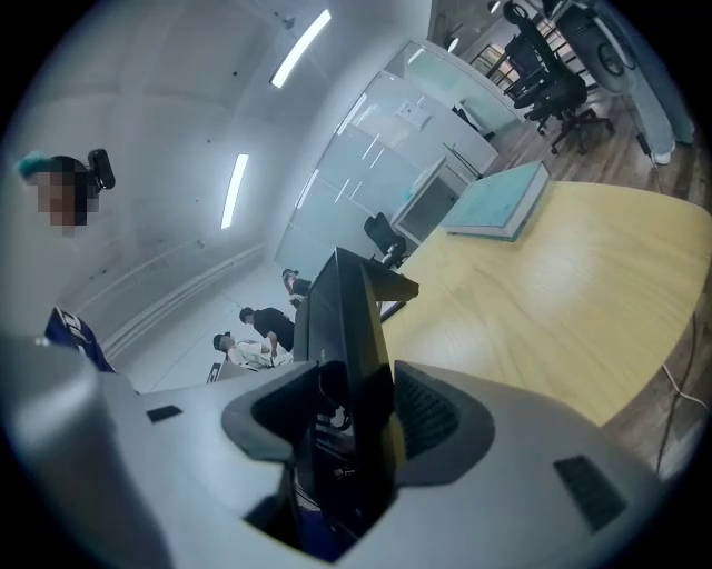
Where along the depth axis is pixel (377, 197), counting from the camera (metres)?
approximately 2.685 m
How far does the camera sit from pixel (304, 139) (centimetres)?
approximately 242.9 cm
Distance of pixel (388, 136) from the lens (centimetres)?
approximately 216.8 cm
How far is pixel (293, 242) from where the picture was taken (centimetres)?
approximately 349.8 cm
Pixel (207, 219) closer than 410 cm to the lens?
yes
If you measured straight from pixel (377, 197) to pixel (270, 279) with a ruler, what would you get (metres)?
approximately 2.907 m
